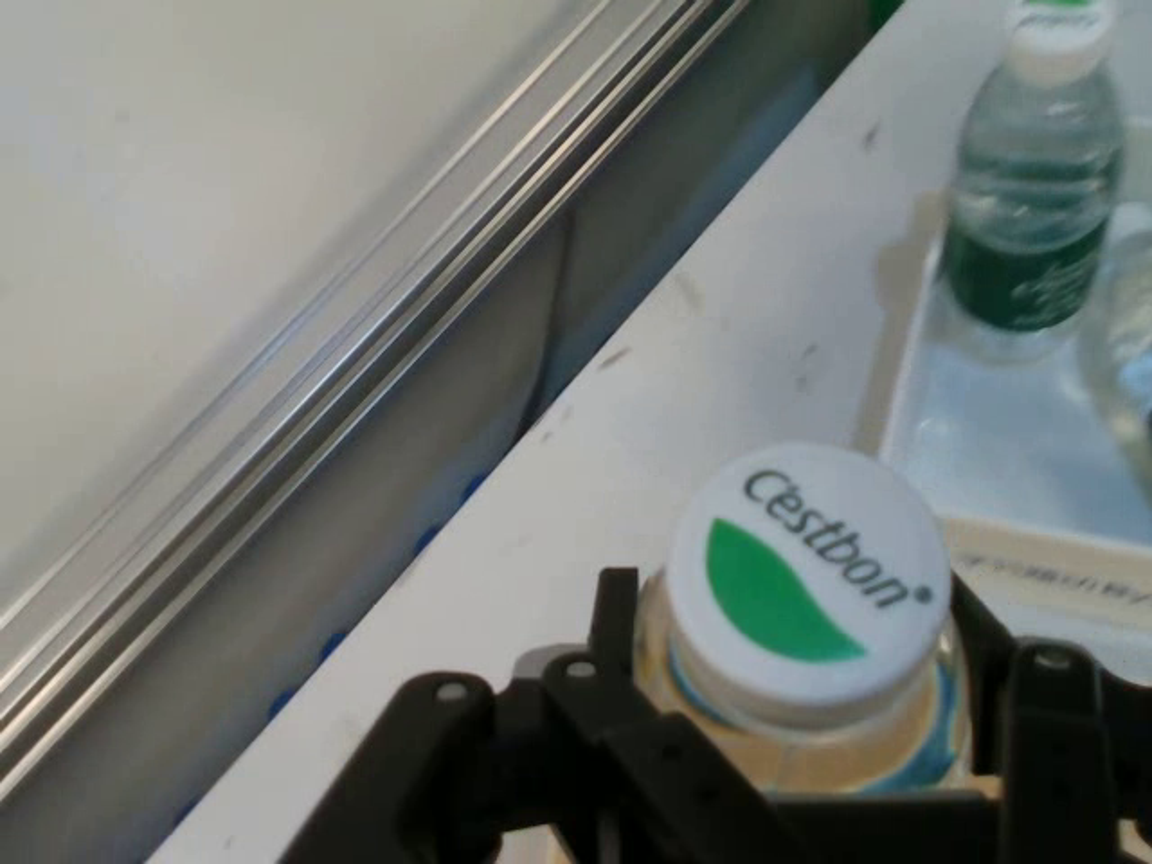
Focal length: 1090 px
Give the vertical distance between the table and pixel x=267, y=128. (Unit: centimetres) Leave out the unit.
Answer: 8.3
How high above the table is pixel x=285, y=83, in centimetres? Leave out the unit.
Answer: 9.5
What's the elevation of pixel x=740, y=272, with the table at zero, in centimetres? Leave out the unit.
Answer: 0.0
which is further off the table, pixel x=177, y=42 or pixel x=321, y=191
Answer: pixel x=177, y=42
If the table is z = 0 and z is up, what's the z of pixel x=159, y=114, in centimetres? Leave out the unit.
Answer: 13.3
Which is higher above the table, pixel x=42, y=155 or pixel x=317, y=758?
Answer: pixel x=42, y=155
